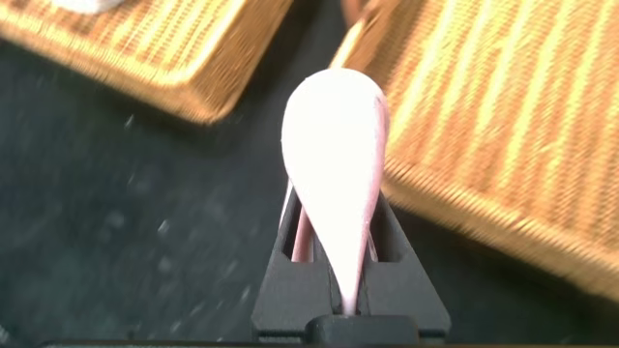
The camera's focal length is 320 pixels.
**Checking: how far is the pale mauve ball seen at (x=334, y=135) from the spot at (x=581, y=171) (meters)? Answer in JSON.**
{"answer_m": 0.239}

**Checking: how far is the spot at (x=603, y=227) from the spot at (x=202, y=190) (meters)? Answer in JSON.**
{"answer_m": 0.300}

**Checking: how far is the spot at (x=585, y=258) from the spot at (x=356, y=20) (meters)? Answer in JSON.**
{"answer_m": 0.191}

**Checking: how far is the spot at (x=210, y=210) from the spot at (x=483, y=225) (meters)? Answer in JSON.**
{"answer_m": 0.199}

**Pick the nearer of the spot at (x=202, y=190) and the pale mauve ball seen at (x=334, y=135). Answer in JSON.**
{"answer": "pale mauve ball seen at (x=334, y=135)"}

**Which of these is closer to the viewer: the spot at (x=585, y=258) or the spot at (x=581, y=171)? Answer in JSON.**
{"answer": "spot at (x=585, y=258)"}

